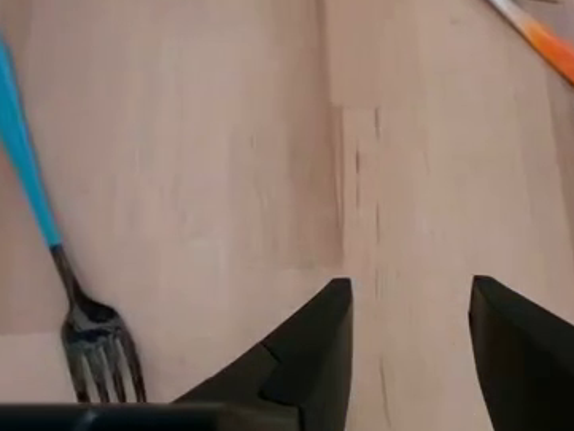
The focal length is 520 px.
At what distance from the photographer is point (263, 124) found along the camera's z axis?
0.747 ft

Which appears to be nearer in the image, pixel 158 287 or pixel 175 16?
pixel 158 287

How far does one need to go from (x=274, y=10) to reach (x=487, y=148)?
0.119 m

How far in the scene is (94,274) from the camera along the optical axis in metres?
0.207

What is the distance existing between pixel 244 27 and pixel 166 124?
0.190 ft

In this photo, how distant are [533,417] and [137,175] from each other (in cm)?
18.0

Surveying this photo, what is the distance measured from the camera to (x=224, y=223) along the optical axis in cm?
21.6

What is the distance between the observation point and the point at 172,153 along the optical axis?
221mm

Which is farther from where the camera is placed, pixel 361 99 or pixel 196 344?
pixel 361 99

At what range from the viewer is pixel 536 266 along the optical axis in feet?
0.727

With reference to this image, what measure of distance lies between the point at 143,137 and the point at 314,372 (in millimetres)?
176

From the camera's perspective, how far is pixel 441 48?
245mm

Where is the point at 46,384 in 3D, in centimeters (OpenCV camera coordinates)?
(-8.3, 5.9, 19.7)

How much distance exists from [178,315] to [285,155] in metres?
0.078

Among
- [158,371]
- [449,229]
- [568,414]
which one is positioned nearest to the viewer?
[568,414]

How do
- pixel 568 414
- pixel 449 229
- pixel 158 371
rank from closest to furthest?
pixel 568 414, pixel 158 371, pixel 449 229

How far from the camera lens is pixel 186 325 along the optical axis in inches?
8.07

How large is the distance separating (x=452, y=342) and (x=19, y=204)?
0.585ft

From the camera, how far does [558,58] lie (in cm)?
24.7

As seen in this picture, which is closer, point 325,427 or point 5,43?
point 325,427

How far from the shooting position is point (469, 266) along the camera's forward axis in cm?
21.9

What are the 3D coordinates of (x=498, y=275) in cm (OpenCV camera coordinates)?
(9.4, 2.7, 21.9)

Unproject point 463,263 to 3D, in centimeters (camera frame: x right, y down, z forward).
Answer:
(7.8, 2.1, 21.9)
